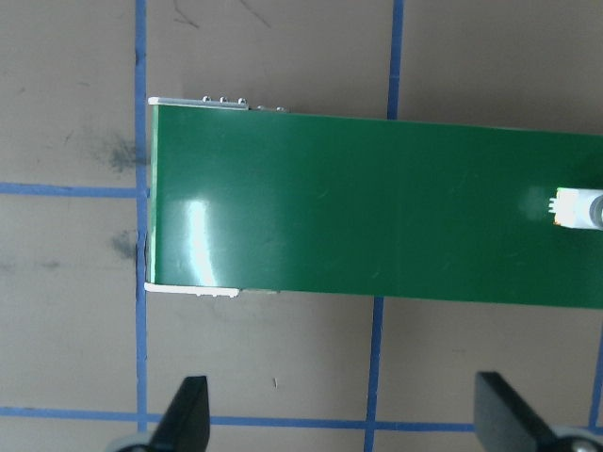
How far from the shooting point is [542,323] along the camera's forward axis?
0.453 m

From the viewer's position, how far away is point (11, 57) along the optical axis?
0.412 meters

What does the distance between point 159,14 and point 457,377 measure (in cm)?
46.9

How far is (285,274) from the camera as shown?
37.2cm

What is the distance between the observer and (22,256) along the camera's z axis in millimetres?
436

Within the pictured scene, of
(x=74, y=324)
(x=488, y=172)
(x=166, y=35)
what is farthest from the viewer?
(x=74, y=324)

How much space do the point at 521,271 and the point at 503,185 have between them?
0.076m

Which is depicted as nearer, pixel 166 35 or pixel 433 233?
pixel 433 233

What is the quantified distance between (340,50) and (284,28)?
5.7cm

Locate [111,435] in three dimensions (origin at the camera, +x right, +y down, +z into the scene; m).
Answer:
(-0.208, 0.226, 0.461)

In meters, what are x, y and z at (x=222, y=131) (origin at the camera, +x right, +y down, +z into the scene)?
(-0.069, -0.075, 0.357)

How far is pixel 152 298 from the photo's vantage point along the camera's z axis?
0.443m

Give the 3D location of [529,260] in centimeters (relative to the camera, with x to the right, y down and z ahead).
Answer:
(19.2, 3.2, 37.5)

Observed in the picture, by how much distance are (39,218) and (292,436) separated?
1.126 feet

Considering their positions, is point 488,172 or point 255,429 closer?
point 488,172

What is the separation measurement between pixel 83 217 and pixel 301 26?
0.283m

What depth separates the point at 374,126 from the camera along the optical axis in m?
0.359

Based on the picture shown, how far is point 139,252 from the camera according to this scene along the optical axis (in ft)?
1.434

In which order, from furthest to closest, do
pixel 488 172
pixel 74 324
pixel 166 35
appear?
pixel 74 324 → pixel 166 35 → pixel 488 172

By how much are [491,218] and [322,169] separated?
0.150m

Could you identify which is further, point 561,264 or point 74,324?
point 74,324

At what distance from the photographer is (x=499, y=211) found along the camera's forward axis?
371 mm

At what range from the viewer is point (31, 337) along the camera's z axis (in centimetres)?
44.6
